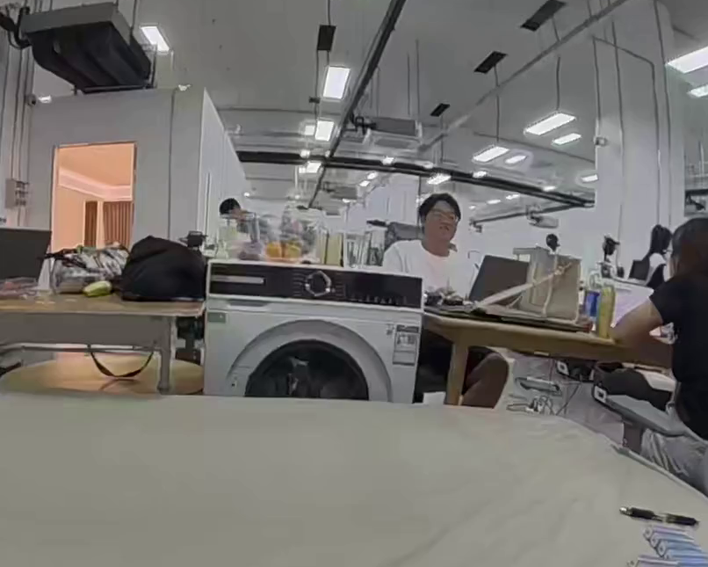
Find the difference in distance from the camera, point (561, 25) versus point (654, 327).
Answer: roughly 5.72 m
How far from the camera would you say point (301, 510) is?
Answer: roughly 0.51 m
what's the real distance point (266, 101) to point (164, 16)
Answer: roughly 2.18 m
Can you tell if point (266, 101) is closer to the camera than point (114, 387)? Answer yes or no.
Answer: no
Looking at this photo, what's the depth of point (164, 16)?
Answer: roughly 7.06 m
